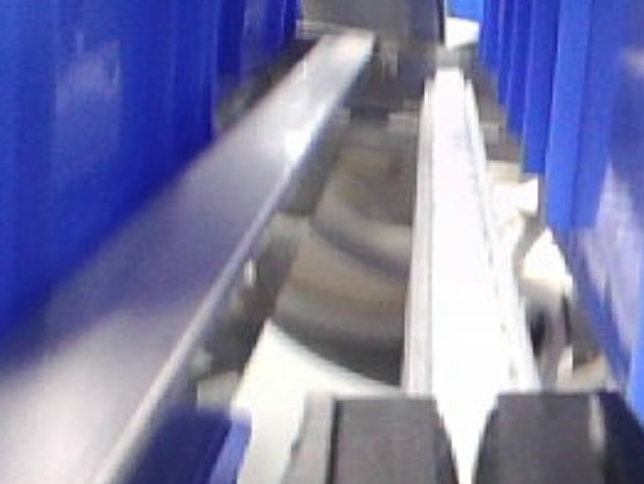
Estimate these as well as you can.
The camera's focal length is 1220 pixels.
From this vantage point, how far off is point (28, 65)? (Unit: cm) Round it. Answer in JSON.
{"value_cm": 30}
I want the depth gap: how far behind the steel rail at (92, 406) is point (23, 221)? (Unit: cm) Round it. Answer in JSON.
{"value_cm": 4}
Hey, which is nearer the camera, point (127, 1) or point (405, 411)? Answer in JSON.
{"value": "point (405, 411)"}
